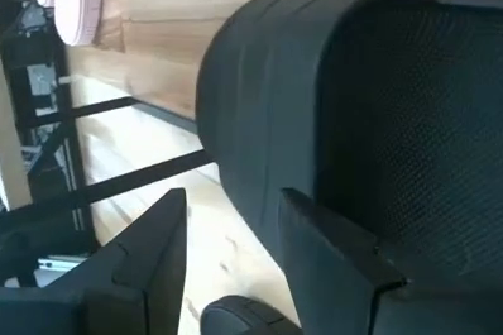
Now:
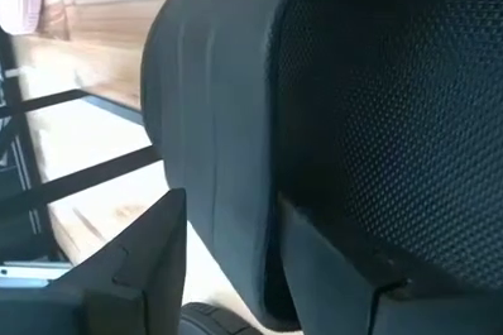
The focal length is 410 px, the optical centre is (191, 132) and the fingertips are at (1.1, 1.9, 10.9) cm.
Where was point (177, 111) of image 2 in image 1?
[231, 122]
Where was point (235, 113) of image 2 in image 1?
[285, 122]
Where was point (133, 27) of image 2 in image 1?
[186, 44]
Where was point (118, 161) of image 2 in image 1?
[166, 164]
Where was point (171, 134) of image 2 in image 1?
[224, 141]
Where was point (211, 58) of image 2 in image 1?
[266, 79]
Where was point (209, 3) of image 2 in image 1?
[266, 33]
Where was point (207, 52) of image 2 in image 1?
[263, 73]
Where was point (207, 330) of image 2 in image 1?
[245, 319]
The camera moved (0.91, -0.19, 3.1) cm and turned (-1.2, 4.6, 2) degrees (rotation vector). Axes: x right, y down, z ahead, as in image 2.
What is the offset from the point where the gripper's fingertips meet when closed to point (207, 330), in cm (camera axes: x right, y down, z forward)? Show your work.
In image 1: (245, 319)
Lens distortion: small
Without the rotation = (245, 319) rotated by (1.2, -4.6, -2) degrees = (218, 306)
Parallax in y = 306 - 330 = -24 px
Pixels from centre = 306 - 132 = 174 px
Depth = (focal length · move down - pixels from centre · move ahead) / parallax = (410 · (-0.19) - 174 · 3.1) / (-24) = (-77.9 - 539.4) / (-24) = -617.3 / (-24) = 25.7 cm
Right of the camera = (x - centre x) · depth / focal length = (207 - 191) · 25.7 / 410 = 1.0 cm
Down from the camera = (y - centre y) · depth / focal length = (330 - 132) · 25.7 / 410 = 12.4 cm
From the fingertips = (right, down, depth) - fingertips = (1.0, 12.4, 25.7) - (1.1, 1.9, 10.9) = (-0.1, 10.5, 14.8) cm
Between the fingers? no
